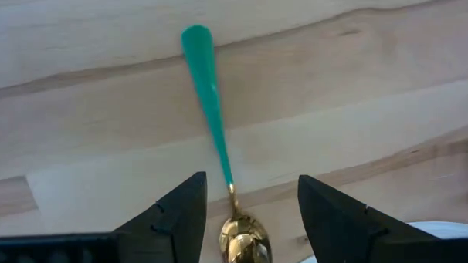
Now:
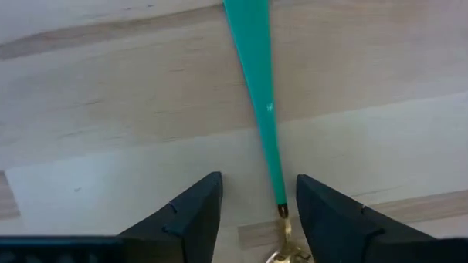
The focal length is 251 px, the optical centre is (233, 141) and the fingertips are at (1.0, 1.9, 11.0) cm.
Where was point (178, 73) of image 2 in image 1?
[154, 100]
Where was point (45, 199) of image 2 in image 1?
[58, 195]
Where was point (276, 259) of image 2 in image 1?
[229, 222]
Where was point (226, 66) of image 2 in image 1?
[187, 95]
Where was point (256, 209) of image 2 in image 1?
[214, 190]
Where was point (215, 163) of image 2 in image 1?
[184, 161]
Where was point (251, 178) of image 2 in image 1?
[210, 169]
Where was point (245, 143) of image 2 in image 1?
[202, 145]
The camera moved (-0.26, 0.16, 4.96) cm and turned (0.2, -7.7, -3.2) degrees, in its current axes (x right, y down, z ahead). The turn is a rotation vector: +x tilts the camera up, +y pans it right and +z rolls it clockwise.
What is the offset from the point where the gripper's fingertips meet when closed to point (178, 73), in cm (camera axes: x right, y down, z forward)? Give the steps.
In image 1: (154, 100)
Lens distortion: small
Without the rotation = (154, 100) rotated by (-0.2, 7.7, 3.2) degrees = (192, 99)
Shift in y = 99 - 73 = 26 px
Pixels from centre = 99 - 141 = -42 px
Depth = (focal length · move down - pixels from centre · move ahead) / shift = (251 · 0.16 - (-42) · 4.96) / 26 = (40.16 - (-208.32)) / 26 = 248.48 / 26 = 9.6 cm
Right of the camera = (x - centre x) · depth / focal length = (178 - 233) · 9.6 / 251 = -2.1 cm
Down from the camera = (y - centre y) · depth / focal length = (73 - 141) · 9.6 / 251 = -2.6 cm
From the fingertips = (right, down, depth) - fingertips = (-2.1, -2.6, 9.6) - (1.0, 1.9, 11.0) = (-3.1, -4.5, -1.4) cm
If I closed now, would that point be between the fingertips? no
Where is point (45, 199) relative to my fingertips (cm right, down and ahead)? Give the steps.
In image 1: (58, 195)
Lens distortion: small
Without the rotation = (58, 195) rotated by (-0.2, 7.7, 3.2) degrees = (102, 183)
Shift in x = 102 - 45 = 57 px
Pixels from centre = 102 - 233 = -131 px
Depth = (focal length · move right - pixels from centre · move ahead) / shift = (251 · (-0.26) - (-131) · 4.96) / 57 = (-65.26 - (-649.76)) / 57 = 584.5 / 57 = 10.3 cm
Right of the camera = (x - centre x) · depth / focal length = (45 - 233) · 10.3 / 251 = -7.7 cm
Down from the camera = (y - centre y) · depth / focal length = (199 - 141) · 10.3 / 251 = 2.4 cm
From the fingertips = (right, down, depth) - fingertips = (-7.7, 2.4, 10.3) - (1.0, 1.9, 11.0) = (-8.7, 0.5, -0.7) cm
If I closed now, would that point be between the fingertips? no
